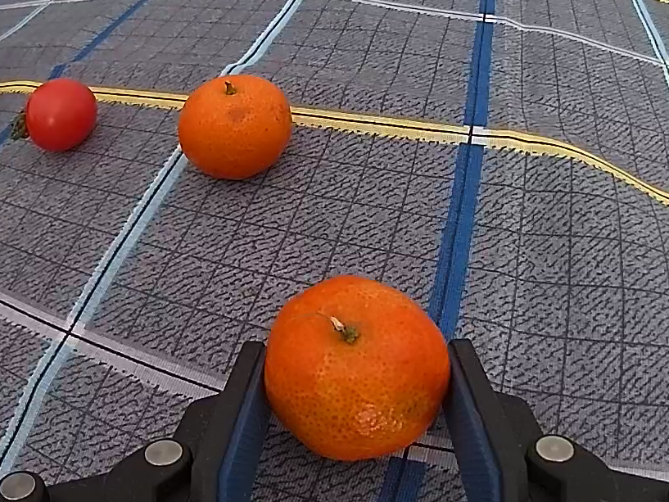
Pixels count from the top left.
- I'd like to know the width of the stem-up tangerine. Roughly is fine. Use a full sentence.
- Edge to edge, the stem-up tangerine spans 41mm.
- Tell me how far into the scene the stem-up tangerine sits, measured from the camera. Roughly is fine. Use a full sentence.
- The stem-up tangerine lies at roughly 94mm from the camera.
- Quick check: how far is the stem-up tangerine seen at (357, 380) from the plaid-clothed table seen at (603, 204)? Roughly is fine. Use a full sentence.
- The 3D distance between the stem-up tangerine and the plaid-clothed table comes to 115mm.
